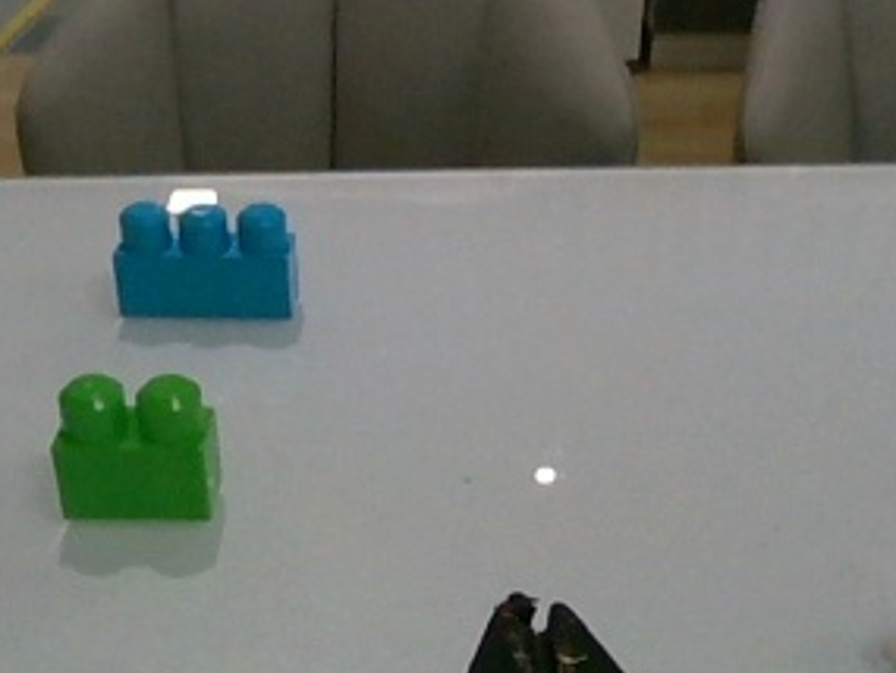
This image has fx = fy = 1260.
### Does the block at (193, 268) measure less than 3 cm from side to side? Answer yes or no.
no

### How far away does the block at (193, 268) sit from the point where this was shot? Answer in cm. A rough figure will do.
approximately 69 cm

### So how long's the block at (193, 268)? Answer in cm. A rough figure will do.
approximately 10 cm

